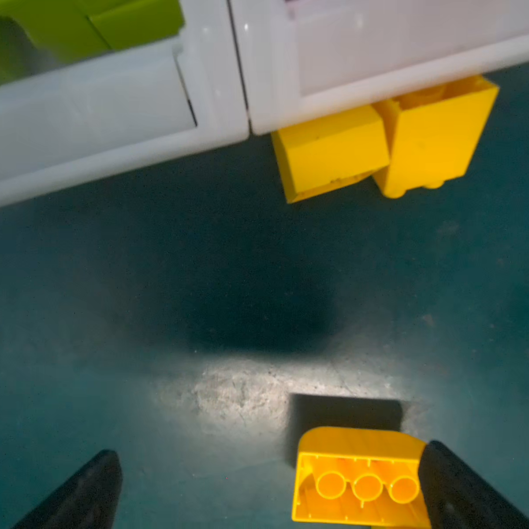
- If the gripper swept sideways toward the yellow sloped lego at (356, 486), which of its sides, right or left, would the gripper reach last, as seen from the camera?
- Right.
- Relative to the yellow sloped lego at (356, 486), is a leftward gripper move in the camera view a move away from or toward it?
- Away from.
